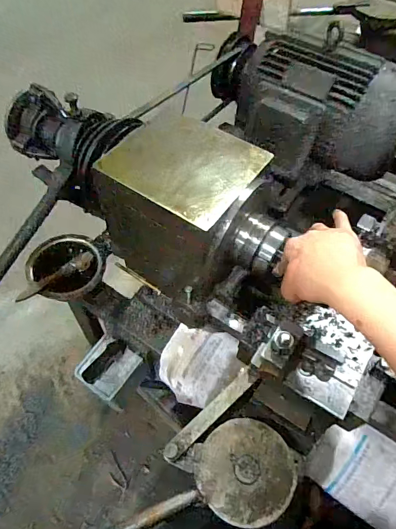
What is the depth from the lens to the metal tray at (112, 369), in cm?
67.6
